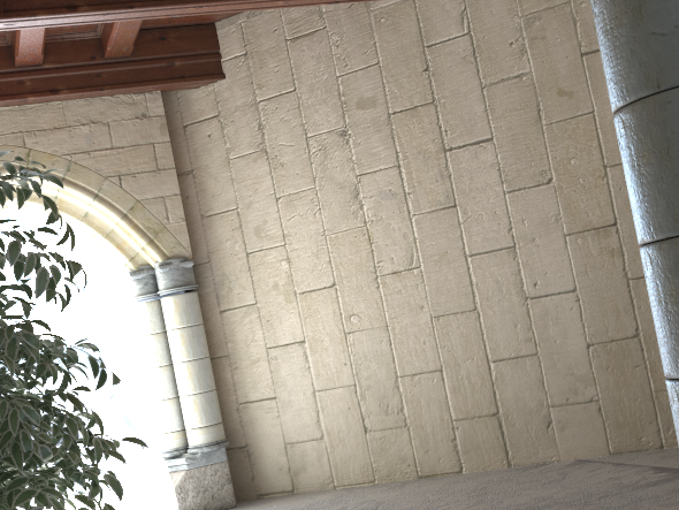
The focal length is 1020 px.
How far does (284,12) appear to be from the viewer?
701cm

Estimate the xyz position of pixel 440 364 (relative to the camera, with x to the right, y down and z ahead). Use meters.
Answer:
(0.65, 0.71, 6.56)

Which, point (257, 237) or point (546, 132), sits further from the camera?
point (257, 237)

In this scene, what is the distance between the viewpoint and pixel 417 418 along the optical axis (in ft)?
21.7

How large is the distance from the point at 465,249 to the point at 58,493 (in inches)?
175

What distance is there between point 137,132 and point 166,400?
6.09 feet

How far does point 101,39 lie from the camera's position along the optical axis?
6907 millimetres

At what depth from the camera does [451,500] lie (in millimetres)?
5607

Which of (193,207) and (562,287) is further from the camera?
(193,207)

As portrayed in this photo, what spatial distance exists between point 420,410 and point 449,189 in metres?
1.44

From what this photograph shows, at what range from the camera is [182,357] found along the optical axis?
696 centimetres

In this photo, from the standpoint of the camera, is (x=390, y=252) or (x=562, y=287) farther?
(x=390, y=252)

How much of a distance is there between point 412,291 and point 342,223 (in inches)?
26.4

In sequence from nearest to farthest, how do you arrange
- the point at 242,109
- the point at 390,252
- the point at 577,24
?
the point at 577,24
the point at 390,252
the point at 242,109

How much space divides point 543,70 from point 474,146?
0.61 meters

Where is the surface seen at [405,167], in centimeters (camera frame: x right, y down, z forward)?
(43, -56, 665)

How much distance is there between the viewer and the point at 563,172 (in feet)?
20.4

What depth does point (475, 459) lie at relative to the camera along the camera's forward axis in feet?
21.2

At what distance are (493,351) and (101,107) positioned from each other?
3115 millimetres

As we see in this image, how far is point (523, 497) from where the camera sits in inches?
208

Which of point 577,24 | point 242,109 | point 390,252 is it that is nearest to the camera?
point 577,24

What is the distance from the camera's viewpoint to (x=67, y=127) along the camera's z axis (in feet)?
22.8

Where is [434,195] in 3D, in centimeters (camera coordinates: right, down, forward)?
(61, -38, 657)
